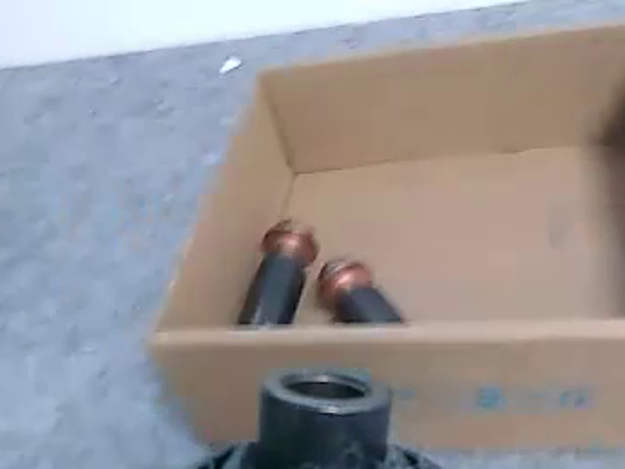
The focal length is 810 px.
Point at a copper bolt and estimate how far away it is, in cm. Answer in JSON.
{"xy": [288, 238], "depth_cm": 29.9}
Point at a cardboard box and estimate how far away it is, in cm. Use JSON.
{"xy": [517, 181], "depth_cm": 32.1}
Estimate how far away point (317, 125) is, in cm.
33.7
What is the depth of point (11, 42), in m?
0.493
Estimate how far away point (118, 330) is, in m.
0.311
